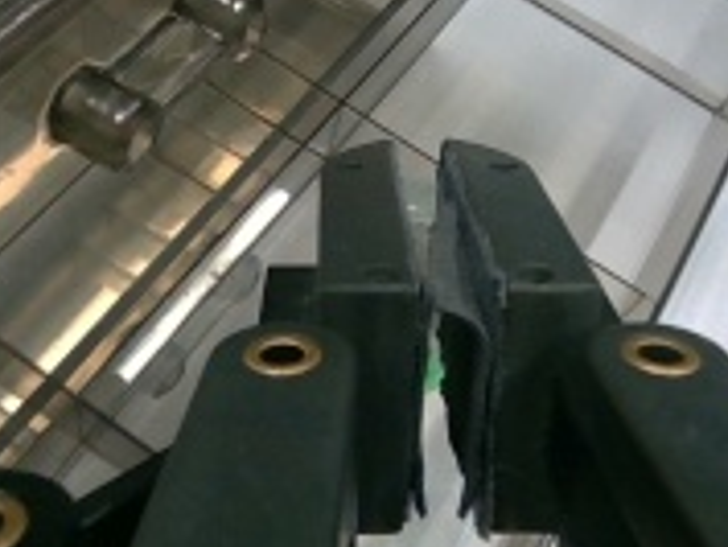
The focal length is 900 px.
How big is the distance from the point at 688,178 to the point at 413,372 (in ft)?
0.580

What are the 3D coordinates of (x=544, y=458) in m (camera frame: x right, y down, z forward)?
(0.018, 0.018, 0.087)

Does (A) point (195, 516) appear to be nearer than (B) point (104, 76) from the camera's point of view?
Yes

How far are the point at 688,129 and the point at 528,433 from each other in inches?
7.30

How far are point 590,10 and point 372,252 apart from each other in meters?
0.206

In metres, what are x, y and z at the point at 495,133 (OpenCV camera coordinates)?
(0.035, -0.037, 0.236)

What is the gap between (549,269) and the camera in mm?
86

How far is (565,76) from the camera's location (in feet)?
0.825

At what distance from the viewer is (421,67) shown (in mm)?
245

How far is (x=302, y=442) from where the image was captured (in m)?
0.067

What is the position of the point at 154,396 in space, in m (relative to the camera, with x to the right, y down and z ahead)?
(-0.043, 0.025, 0.184)

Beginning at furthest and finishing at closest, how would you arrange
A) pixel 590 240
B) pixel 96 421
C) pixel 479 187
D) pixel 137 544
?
pixel 590 240
pixel 96 421
pixel 479 187
pixel 137 544

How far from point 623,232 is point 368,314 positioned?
157 mm

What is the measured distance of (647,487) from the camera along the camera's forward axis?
0.212ft

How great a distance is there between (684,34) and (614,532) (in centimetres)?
22.6

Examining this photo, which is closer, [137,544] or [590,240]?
[137,544]

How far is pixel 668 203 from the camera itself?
0.232 meters

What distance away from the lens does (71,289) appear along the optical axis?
190mm

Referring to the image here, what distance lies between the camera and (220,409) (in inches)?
2.74

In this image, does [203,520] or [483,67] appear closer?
[203,520]

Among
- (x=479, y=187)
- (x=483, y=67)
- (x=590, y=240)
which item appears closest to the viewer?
(x=479, y=187)

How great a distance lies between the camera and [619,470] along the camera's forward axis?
2.75 inches
